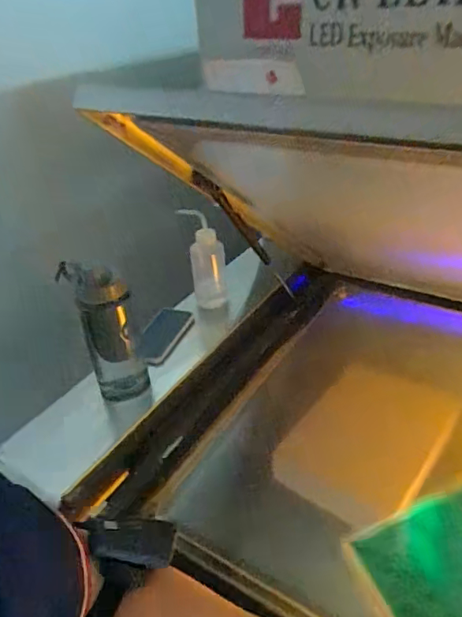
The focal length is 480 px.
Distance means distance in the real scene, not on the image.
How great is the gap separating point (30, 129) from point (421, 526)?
96.2cm

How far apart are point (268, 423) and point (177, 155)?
0.527 meters

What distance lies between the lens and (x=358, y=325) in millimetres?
1189

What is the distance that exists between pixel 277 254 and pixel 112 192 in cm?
40.5

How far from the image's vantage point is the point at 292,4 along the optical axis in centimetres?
81.8

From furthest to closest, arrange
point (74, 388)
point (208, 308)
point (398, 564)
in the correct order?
point (208, 308) > point (74, 388) > point (398, 564)

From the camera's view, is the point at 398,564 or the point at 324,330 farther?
the point at 324,330

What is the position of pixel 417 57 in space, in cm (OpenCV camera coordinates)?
(28.6, -38.5, 73.8)

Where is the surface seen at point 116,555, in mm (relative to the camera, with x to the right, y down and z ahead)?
(-93, 201, 391)

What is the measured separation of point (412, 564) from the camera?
2.004 ft

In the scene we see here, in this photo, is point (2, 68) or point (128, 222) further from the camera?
point (128, 222)

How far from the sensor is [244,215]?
853 millimetres

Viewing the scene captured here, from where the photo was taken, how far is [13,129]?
0.944 meters

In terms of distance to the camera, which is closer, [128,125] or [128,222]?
[128,125]

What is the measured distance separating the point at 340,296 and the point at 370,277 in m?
0.083

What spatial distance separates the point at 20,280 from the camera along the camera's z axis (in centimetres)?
75.7

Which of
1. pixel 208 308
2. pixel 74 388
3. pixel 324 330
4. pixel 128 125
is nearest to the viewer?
pixel 128 125

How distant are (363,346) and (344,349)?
0.049m

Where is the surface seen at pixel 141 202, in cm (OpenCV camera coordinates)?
(-19.6, -23.2, 105.3)

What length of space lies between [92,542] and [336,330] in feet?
2.968

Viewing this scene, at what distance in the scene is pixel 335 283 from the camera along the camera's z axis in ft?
3.983

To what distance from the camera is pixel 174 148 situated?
22.93 inches

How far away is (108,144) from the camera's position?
0.920m
